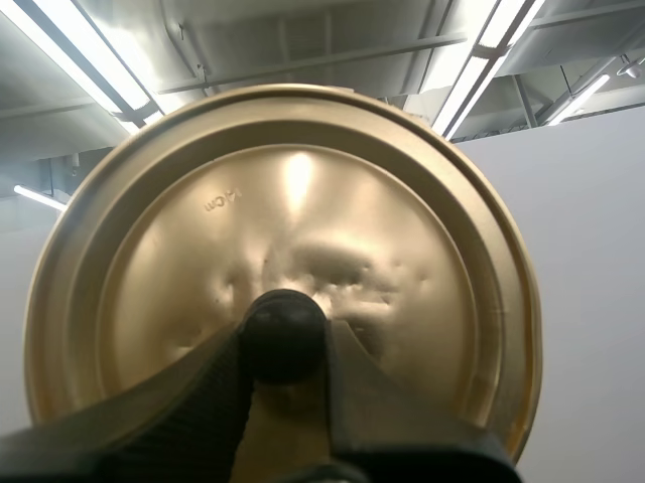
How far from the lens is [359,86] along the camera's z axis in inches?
97.63

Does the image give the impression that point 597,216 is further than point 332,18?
No

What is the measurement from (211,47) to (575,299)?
6.602 ft

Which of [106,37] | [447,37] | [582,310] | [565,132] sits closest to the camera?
[582,310]

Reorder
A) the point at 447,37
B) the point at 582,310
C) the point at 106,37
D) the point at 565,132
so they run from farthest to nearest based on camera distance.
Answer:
the point at 447,37 → the point at 106,37 → the point at 565,132 → the point at 582,310

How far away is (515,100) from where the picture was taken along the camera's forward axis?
3.819 meters

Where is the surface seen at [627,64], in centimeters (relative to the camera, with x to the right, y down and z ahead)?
(228.2, -134.9, 297.8)

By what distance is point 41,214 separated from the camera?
3.135 metres

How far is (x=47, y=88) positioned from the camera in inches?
77.37

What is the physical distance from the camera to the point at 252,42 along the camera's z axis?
193.1 cm

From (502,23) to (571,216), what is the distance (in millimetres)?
1898

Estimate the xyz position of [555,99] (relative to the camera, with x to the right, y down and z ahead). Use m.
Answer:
(2.162, -1.355, 3.712)

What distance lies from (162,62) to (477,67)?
67.03 inches

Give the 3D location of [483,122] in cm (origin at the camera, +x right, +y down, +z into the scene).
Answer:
(149.6, -115.4, 380.0)

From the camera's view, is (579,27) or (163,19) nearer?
(163,19)

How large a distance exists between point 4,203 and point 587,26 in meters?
4.382

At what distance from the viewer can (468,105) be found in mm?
2625

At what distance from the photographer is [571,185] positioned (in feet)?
1.326

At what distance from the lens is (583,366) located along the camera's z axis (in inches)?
13.91

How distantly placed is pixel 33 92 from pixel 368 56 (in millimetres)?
1767

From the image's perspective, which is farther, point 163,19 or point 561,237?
point 163,19

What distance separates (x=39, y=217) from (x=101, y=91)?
1953 mm

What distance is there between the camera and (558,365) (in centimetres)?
35.5
